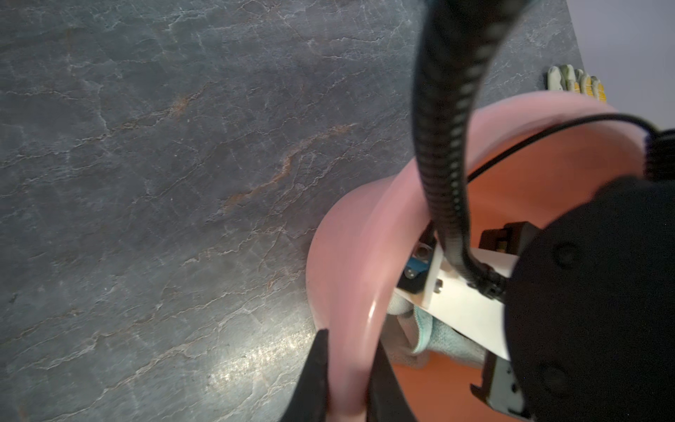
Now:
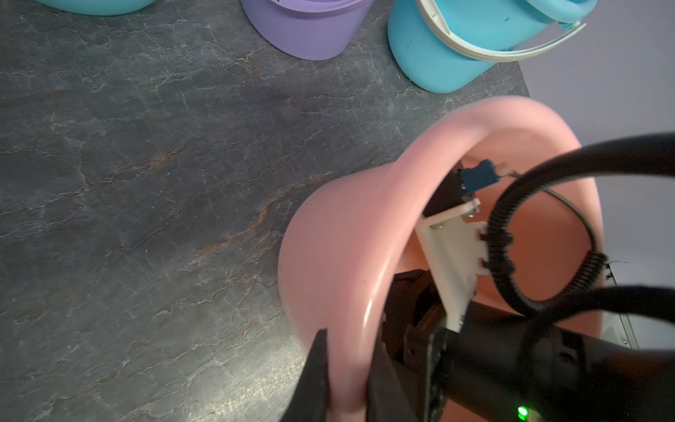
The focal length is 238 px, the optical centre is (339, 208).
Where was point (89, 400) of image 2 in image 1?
[129, 338]
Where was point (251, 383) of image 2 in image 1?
[279, 331]
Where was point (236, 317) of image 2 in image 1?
[262, 267]
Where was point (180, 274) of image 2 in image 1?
[206, 223]
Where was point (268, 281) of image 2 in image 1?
[292, 234]
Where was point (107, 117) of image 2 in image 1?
[122, 59]
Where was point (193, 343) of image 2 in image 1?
[221, 291]
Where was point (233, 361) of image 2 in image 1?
[261, 310]
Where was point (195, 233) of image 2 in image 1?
[218, 183]
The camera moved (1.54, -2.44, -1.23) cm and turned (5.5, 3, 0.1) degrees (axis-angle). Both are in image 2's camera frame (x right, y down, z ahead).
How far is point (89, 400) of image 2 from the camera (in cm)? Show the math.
Match in image 1: (129, 338)
Lens distortion: small, but non-square pixels can throw off triangulation
Depth by eye: about 19.6 cm
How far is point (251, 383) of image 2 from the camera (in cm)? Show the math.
Match in image 1: (279, 331)
Lens distortion: small, but non-square pixels can throw off triangulation
Depth by eye: about 23.8 cm
